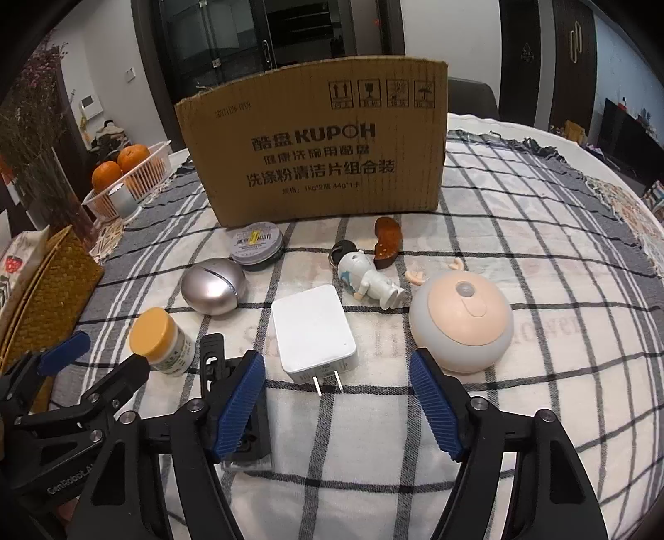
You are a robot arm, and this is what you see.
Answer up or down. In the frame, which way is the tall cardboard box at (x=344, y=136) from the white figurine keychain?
Up

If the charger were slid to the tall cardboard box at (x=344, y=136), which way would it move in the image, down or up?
Up

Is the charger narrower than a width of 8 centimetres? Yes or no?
Yes

